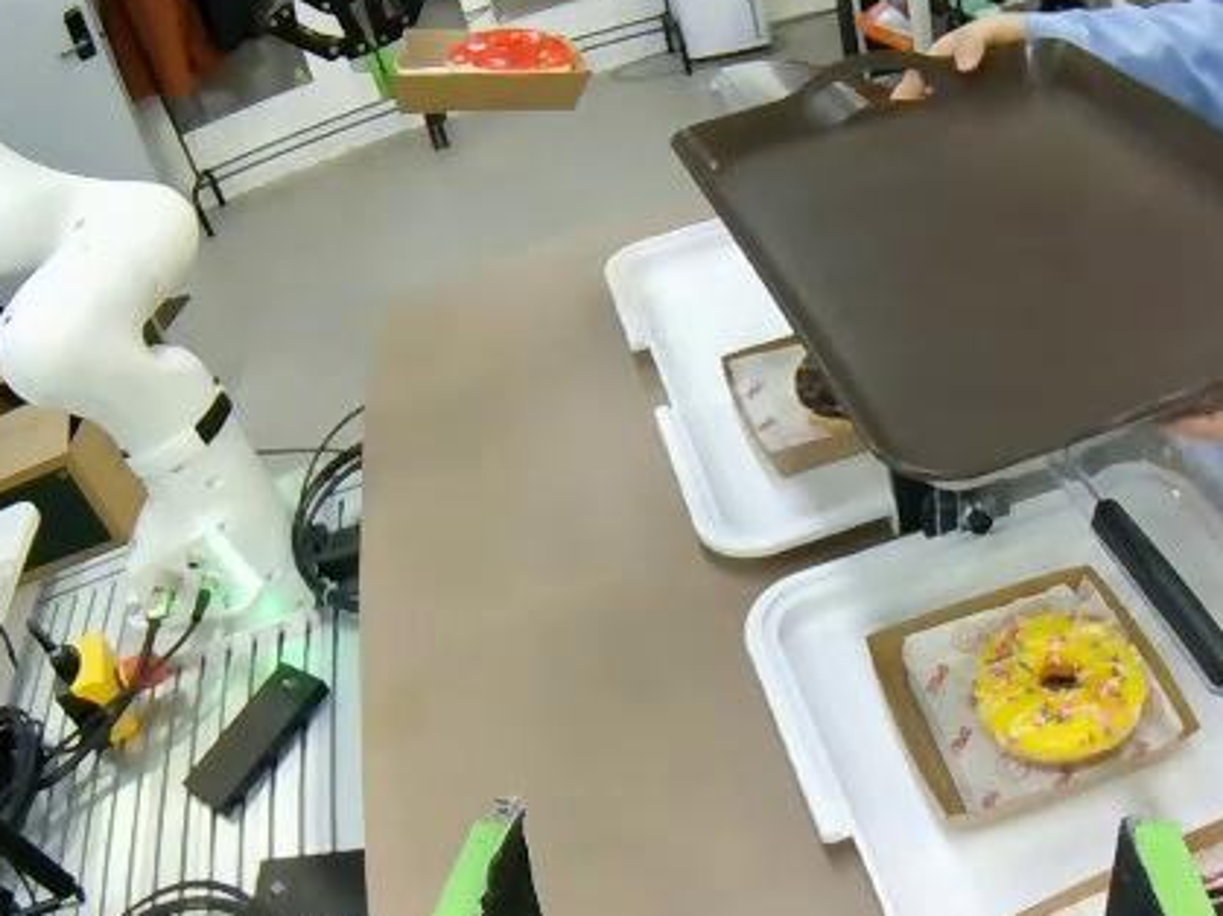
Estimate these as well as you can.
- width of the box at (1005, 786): 0.15m
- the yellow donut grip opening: 0.09m
